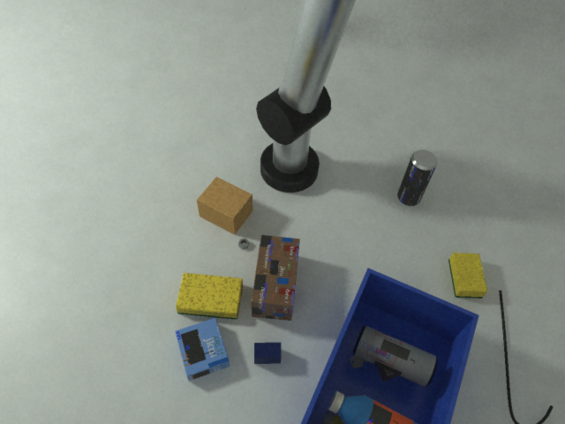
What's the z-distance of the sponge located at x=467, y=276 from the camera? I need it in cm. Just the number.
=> 97.1
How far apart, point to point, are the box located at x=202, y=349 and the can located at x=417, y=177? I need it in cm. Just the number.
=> 52.9
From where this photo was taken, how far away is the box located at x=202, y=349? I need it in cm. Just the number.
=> 87.6
